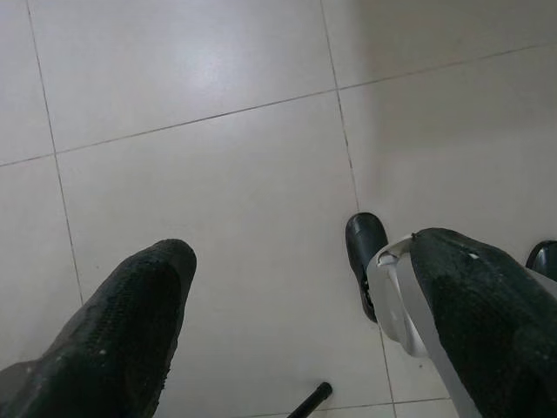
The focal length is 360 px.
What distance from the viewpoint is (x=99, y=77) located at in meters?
0.691

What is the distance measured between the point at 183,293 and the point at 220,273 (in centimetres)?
59.1

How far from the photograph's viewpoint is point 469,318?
7.1cm

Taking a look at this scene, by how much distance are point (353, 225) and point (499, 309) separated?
0.546 meters

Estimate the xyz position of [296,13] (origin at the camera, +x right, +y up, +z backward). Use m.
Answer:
(0.025, 0.351, -0.632)

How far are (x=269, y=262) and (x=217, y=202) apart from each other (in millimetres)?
148

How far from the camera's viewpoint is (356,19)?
611mm

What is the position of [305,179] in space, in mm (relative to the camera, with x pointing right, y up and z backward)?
(42, 52, -634)

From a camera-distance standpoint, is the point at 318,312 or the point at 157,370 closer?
the point at 157,370

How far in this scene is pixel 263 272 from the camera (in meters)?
0.655

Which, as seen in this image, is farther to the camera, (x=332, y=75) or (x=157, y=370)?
(x=332, y=75)

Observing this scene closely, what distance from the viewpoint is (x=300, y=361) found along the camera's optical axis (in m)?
0.655

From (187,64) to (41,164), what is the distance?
0.365 m

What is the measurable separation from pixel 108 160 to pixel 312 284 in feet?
1.511

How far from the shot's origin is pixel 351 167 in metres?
0.623

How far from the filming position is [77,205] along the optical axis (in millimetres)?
704

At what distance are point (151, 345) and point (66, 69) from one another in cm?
81.3

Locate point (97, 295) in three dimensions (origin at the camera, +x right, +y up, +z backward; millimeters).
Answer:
(-36, -17, -69)

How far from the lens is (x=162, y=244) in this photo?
0.296ft

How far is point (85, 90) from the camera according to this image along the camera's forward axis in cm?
69.6
